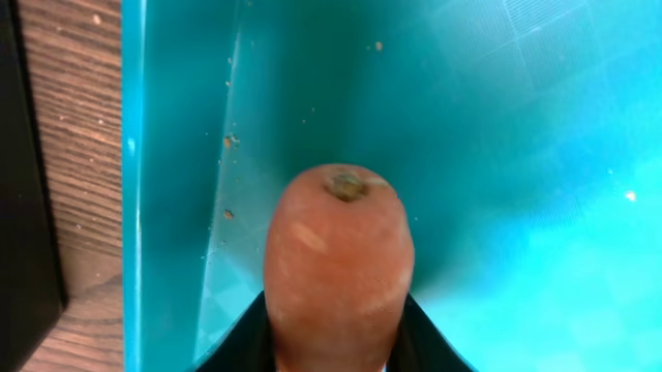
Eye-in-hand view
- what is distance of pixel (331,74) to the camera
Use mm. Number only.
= 75
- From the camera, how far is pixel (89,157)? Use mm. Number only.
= 91
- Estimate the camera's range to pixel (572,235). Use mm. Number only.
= 82
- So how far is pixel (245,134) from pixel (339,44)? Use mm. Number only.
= 31
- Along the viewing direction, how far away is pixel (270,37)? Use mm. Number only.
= 73
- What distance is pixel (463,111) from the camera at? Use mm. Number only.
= 74
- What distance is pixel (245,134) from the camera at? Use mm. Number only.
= 83
